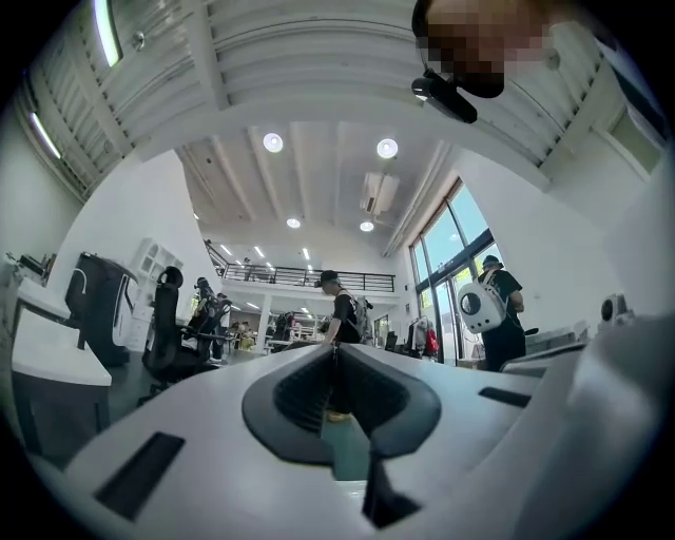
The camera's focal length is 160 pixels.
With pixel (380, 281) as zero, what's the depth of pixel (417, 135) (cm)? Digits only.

-334

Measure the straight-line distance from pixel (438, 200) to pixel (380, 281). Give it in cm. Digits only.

380

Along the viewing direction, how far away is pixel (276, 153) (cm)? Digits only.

454

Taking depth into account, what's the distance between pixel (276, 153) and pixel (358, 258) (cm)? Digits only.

513

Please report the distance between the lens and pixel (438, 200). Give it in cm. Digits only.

380

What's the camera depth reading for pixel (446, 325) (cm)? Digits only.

351

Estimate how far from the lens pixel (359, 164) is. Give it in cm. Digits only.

446

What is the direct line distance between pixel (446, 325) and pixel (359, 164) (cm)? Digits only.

531

